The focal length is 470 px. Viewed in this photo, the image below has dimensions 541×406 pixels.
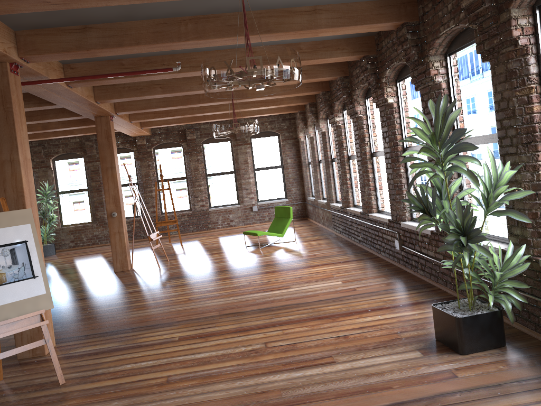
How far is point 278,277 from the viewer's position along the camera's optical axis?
23.5 ft

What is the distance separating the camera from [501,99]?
401 centimetres

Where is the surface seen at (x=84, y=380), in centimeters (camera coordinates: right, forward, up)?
(-164, 414, -176)

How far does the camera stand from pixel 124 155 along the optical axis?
1413 centimetres

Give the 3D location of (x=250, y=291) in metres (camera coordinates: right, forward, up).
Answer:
(-0.28, 6.53, -1.54)

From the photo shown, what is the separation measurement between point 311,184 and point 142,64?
8.32 meters

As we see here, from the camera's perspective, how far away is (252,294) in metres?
6.38

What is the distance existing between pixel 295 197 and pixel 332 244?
16.7 feet

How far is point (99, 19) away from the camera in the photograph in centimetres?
478

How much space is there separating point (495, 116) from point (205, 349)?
3.49 m

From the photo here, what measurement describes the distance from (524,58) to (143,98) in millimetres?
6016

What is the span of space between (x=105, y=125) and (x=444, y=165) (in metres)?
7.24

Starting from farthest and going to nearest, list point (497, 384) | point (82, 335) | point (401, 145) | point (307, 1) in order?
1. point (401, 145)
2. point (82, 335)
3. point (307, 1)
4. point (497, 384)

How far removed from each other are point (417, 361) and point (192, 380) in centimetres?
184

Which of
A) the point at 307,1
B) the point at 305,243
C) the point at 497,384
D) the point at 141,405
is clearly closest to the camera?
the point at 497,384

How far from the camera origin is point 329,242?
971cm

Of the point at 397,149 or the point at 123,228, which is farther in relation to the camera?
the point at 123,228

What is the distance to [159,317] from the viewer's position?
581 cm

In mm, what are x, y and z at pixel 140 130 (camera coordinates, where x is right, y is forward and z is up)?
(-3454, 12412, 1339)

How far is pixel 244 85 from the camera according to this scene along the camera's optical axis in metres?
4.11

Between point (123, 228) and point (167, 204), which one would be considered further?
point (167, 204)

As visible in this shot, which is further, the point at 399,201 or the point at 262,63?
the point at 399,201

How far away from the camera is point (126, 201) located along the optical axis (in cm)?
1413
